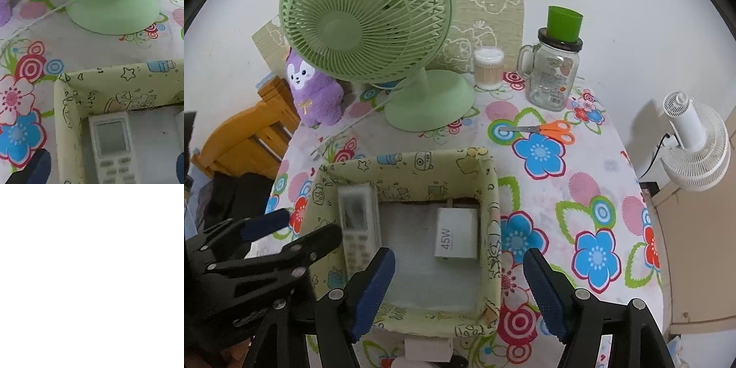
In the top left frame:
Operator: Estimate the distance between the camera and the green desk fan at (110, 7). Tell me briefly.
Robot: It's 316 millimetres away.
Operator: Estimate the distance between the camera and the white remote control at (115, 165). Tell me briefly.
Robot: It's 199 millimetres away.
Operator: Estimate the distance between the camera and the yellow-green cartoon-print fabric box at (153, 69). Tell me briefly.
Robot: It's 174 millimetres away.
Operator: Estimate the distance between the camera and the point at (101, 174). Tell me briefly.
Robot: It's 196 millimetres away.
Operator: Estimate the distance between the camera and the point at (112, 26). Tell me briefly.
Robot: It's 314 millimetres away.
